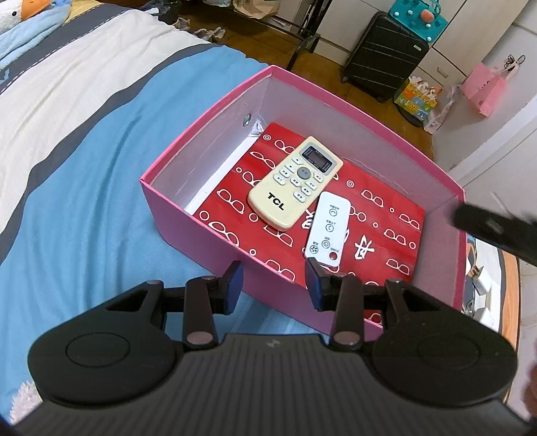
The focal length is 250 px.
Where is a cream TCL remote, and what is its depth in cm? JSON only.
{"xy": [297, 180], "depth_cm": 26.9}
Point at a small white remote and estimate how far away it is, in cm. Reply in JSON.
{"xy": [325, 242], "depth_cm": 25.1}
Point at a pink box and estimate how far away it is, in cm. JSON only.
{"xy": [275, 96], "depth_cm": 28.4}
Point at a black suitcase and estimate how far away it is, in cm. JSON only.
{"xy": [388, 52], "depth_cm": 109.5}
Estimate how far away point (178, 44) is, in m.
0.40
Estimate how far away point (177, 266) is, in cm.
22.9
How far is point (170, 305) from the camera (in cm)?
8.8
